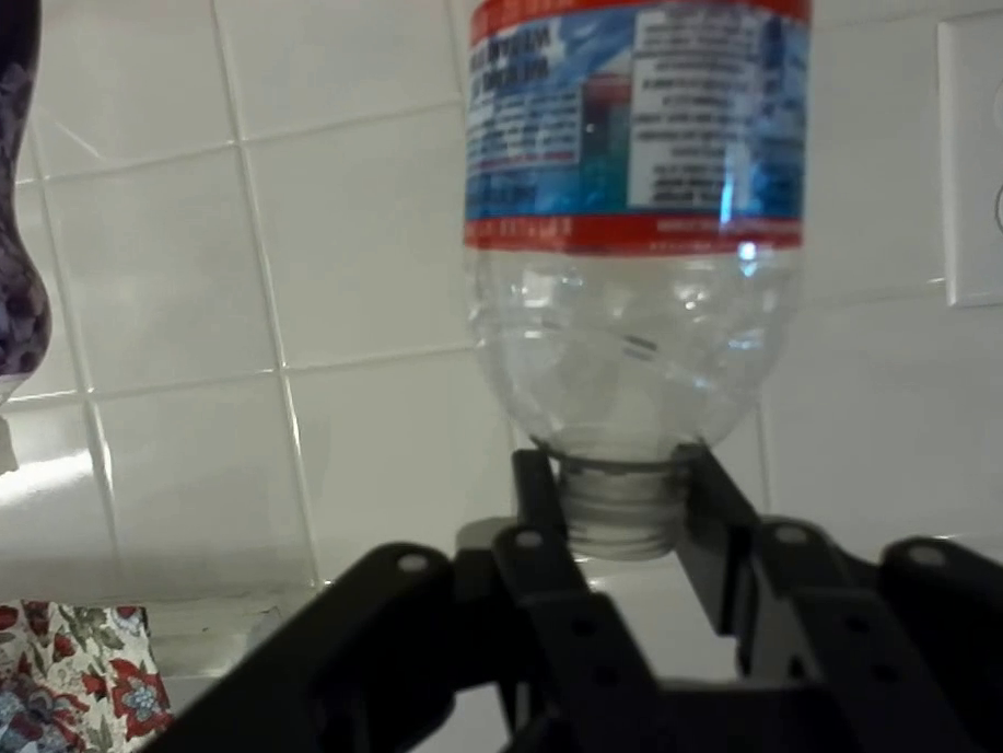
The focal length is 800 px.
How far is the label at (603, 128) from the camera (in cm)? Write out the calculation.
Real size ≈ 5.8 cm
Edges: (469, 128), (805, 128)
Size in pixels = 805 − 469 = 336 px
Distance from the camera = focal length × real size / size in pixels = 800 × 5.8 / 336 = 13.8 cm
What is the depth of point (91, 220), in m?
0.397
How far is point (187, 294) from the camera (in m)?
0.391
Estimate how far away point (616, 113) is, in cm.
13.0
